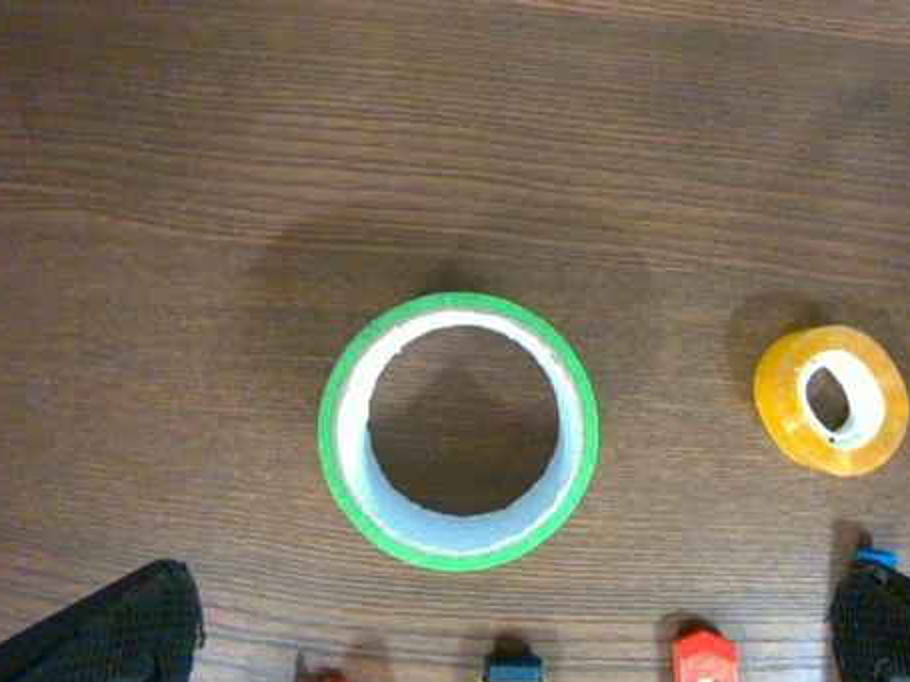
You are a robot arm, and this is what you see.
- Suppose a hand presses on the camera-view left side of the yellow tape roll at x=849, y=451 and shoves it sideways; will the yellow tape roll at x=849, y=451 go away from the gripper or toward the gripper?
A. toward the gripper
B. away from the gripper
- B
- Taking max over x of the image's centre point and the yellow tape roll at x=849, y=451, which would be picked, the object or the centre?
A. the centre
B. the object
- B
